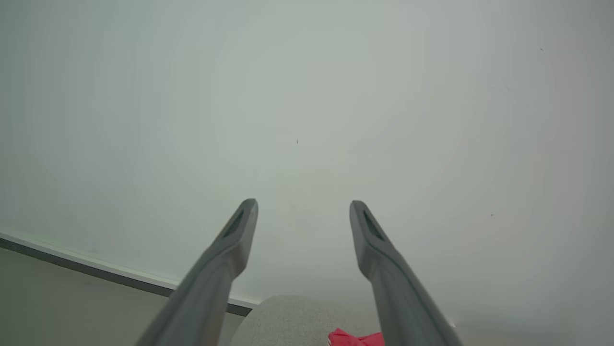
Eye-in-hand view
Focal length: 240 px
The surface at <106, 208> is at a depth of 26.8 in.
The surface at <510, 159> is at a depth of 20.0 in.
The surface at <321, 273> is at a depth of 26.1 in.
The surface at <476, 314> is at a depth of 25.2 in.
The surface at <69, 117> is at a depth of 24.0 in.
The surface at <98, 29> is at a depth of 21.0 in.
